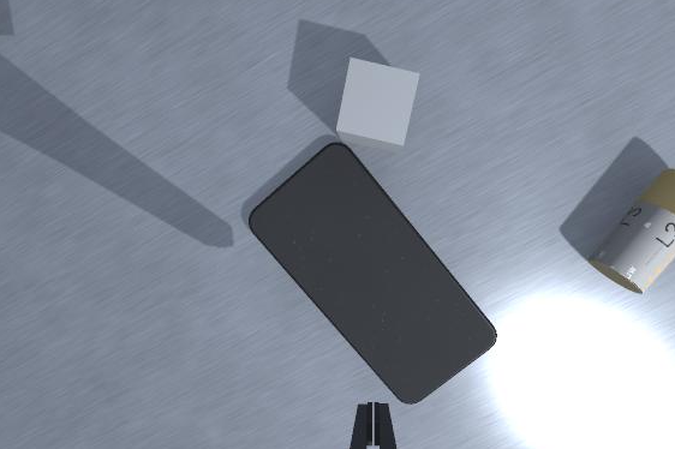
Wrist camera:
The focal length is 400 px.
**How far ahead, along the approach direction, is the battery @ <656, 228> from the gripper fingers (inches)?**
2.4 in.

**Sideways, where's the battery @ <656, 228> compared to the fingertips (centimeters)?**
Right 14.6 cm.

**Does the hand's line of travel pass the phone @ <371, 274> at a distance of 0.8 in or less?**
No.

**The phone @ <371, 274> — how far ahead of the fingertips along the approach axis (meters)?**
0.085 m.

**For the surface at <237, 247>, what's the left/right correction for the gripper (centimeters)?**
Left 8.2 cm.

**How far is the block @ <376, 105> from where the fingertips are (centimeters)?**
14.2 cm.

